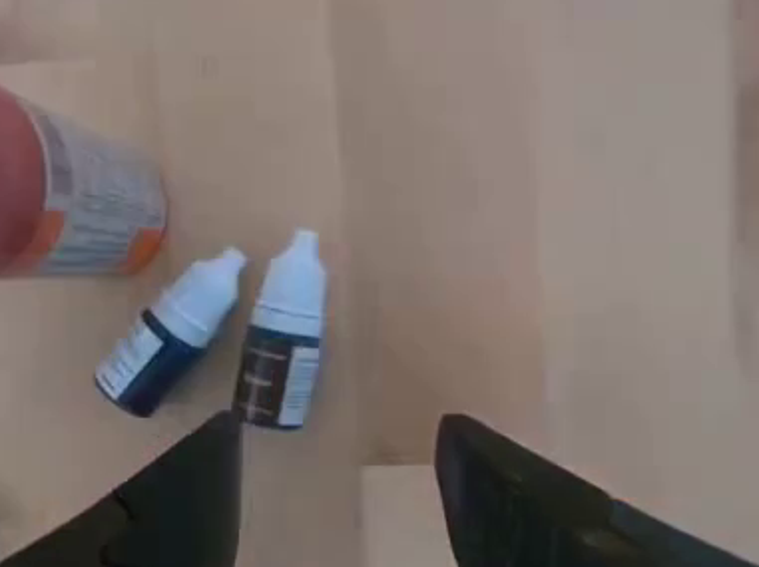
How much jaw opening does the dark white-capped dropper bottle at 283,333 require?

~1.8 cm

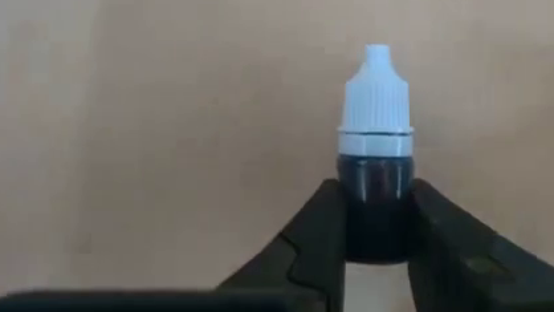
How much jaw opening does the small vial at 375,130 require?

~1.6 cm

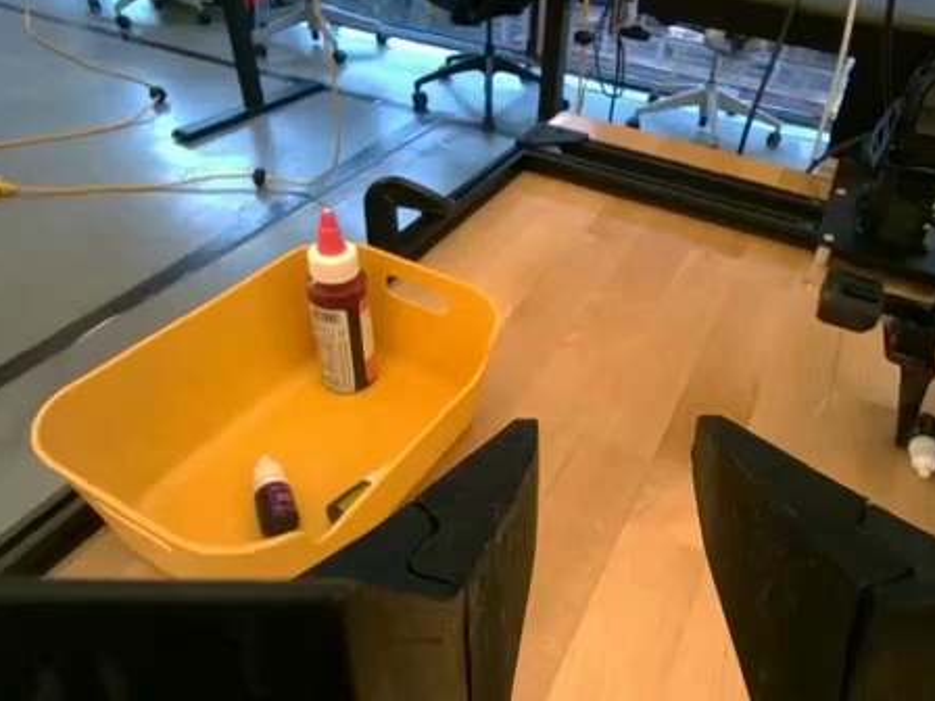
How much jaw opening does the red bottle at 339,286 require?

~3.3 cm

